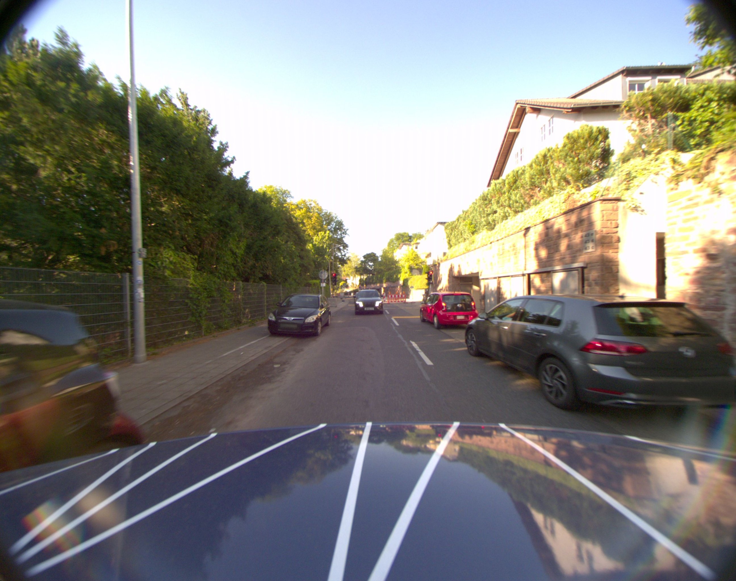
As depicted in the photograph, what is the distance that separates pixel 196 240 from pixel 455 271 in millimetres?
16186

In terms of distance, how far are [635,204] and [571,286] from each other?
2565 millimetres

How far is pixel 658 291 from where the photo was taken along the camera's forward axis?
8261 mm

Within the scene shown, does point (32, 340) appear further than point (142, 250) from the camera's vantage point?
No

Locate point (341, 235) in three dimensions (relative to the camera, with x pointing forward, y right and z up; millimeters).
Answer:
(56556, -6202, 12711)

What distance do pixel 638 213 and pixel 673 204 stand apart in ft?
6.72

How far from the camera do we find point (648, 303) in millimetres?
7107

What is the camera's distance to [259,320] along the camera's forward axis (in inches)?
489

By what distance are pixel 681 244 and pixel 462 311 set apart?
551cm

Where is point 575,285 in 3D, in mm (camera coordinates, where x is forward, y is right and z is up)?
(7807, 6211, 232)

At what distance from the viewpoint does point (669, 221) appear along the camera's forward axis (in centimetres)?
538

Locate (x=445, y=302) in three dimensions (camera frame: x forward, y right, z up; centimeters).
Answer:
(984, 290, -36)

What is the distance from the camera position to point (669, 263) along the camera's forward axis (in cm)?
541

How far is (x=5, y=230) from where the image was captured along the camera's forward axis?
17.8ft

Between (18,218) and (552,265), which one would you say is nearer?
(18,218)

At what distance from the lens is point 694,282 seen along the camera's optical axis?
197 inches

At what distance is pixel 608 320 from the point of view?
115 inches

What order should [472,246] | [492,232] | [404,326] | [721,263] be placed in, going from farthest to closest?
[472,246] > [492,232] > [404,326] > [721,263]

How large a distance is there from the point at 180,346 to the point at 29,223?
13.0ft

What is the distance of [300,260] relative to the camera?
21536 mm

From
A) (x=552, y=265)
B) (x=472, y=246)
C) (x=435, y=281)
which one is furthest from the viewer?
(x=435, y=281)

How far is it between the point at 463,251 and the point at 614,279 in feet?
43.6

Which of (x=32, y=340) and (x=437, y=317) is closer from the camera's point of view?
(x=32, y=340)
